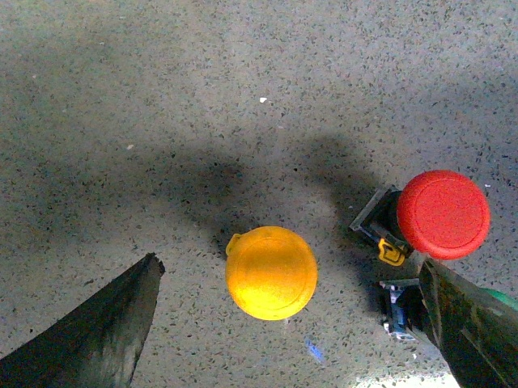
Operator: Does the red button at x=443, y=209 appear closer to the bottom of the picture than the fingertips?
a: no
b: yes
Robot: a
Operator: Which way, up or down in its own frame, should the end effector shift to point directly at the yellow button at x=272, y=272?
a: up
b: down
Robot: b
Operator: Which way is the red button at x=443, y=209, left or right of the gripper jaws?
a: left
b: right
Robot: b
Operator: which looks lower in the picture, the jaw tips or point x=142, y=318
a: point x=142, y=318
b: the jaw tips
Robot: a
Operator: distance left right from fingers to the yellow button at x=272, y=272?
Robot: left by 3 mm
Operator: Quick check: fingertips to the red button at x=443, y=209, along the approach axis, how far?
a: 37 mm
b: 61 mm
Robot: a
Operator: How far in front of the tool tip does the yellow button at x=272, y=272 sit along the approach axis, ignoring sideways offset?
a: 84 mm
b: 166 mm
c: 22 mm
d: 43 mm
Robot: c
